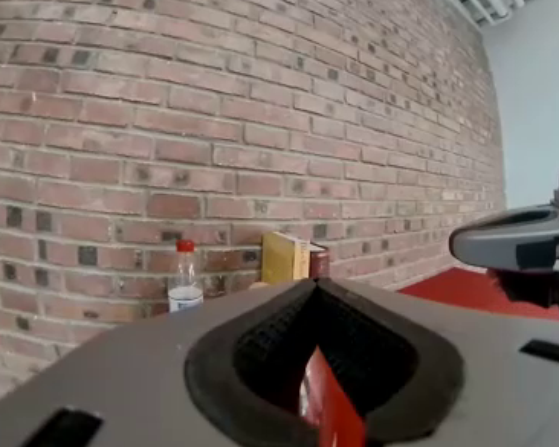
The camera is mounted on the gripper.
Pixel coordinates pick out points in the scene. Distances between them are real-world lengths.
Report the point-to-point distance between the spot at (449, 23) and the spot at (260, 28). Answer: 54.1 inches.
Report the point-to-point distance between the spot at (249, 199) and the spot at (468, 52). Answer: 67.7 inches.
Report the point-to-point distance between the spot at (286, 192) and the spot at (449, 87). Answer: 41.7 inches.
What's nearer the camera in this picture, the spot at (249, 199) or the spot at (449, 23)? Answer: The spot at (249, 199).
